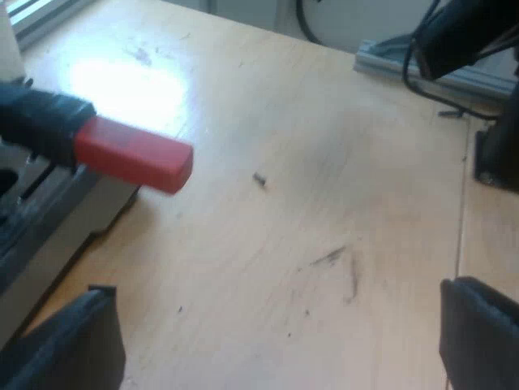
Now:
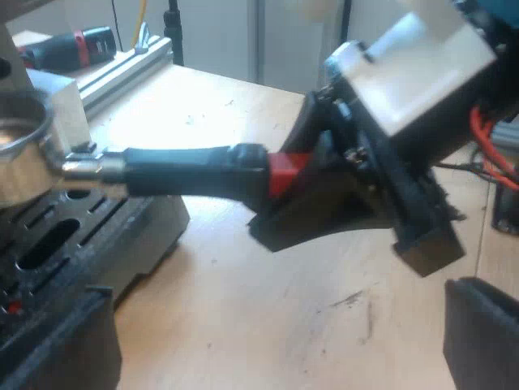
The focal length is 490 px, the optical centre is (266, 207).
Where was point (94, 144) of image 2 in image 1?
[30, 79]
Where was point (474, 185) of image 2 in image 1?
[454, 135]
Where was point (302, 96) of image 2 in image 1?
[267, 31]
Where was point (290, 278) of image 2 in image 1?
[266, 234]
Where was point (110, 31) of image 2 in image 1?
out of view
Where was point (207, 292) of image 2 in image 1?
[173, 251]
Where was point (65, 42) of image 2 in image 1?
out of view
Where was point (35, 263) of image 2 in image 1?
out of view
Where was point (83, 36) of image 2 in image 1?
out of view
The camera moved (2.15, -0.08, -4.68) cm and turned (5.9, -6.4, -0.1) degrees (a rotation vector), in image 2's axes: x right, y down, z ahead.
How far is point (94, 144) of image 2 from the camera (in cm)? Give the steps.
In image 1: (30, 79)
Lens distortion: small
Corrected for the turn = (30, 79) rotated by (-5.9, 6.4, 0.1) degrees = (98, 136)
Disparity in y = 136 - 144 = -8 px, too small to triangulate
Estimated depth ≈ 54.5 cm
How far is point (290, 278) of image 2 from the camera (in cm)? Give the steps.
In image 1: (266, 234)
Lens distortion: small
Corrected for the turn = (266, 234) rotated by (-5.9, 6.4, 0.1) degrees = (321, 286)
Disparity in x = 321 - 290 = 31 px
Pixels from centre = 321 - 266 = 55 px
Depth = (focal length · move right - pixels from centre · move ahead) / disparity = (490 · 2.15 - 55 · (-4.68)) / 31 = (1053.5 - (-257.4)) / 31 = 1310.9 / 31 = 42.3 cm
